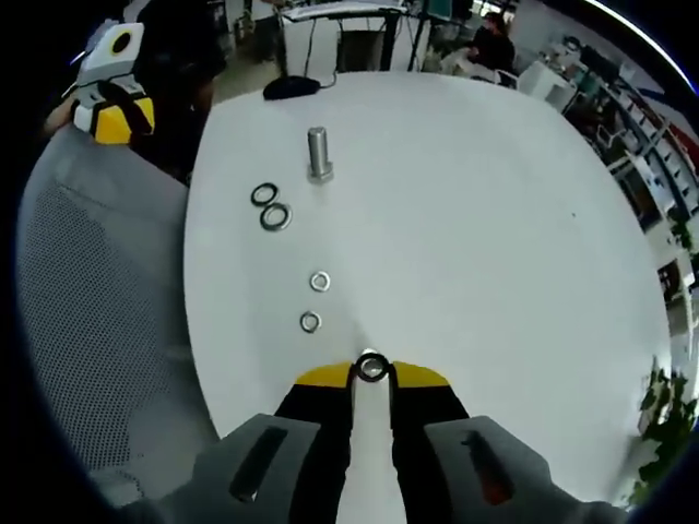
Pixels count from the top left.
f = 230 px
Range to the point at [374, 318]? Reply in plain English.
The camera sees the point at [374, 318] at a depth of 8.1 in.
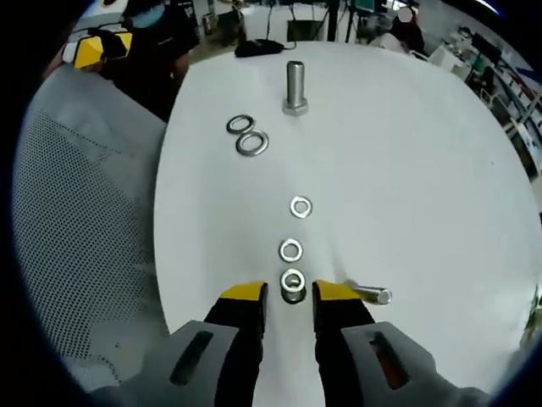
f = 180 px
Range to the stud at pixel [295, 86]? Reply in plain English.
The camera sees the stud at pixel [295, 86] at a depth of 6.6 in.
